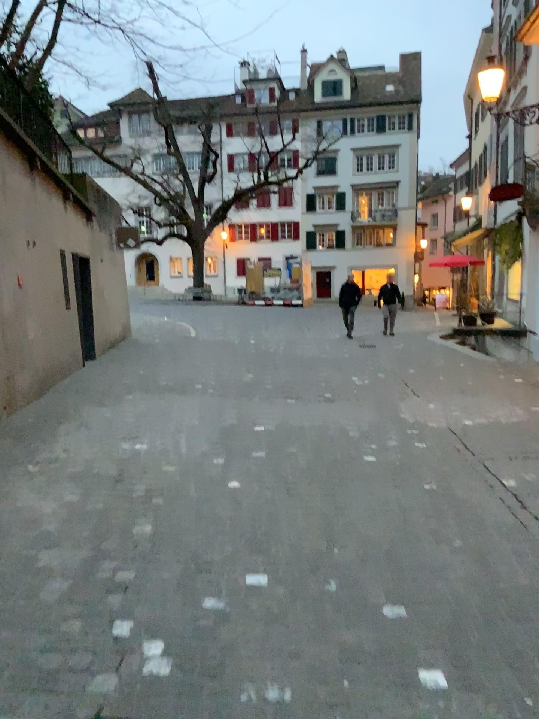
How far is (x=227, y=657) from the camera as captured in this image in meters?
2.17

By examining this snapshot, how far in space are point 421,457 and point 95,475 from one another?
253 cm

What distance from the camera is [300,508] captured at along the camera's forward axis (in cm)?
369

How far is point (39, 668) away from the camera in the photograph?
2.10 meters

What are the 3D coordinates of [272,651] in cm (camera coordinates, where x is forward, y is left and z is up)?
(222, -1, -112)

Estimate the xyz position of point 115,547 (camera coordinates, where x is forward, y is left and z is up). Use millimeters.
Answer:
(3076, 791, -1012)

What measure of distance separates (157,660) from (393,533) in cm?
161

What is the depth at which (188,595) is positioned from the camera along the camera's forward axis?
8.56 ft

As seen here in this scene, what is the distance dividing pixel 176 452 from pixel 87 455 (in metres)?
0.71

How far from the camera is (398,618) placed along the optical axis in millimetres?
2469

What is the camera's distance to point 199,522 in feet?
11.3

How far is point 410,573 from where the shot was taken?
2.87 m

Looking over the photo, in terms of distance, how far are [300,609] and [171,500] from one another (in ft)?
4.86

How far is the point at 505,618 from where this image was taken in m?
2.49

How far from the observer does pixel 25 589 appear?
265 cm

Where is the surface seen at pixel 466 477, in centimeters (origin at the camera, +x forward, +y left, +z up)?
(435, -144, -92)
